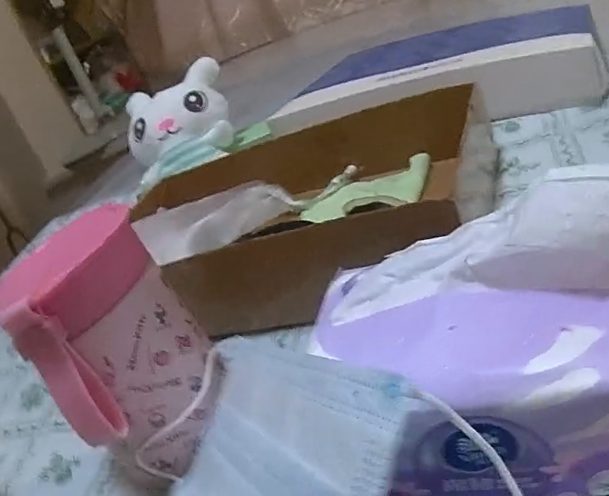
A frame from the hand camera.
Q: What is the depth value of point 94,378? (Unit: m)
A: I'd say 0.250 m.
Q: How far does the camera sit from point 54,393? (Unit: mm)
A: It's 246 mm away.
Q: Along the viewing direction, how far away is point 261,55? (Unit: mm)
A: I'd estimate 1966 mm.
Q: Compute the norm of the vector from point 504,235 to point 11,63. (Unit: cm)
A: 201.8 cm
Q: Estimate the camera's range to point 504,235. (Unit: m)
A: Estimated at 0.194 m.
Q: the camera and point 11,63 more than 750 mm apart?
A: Yes.
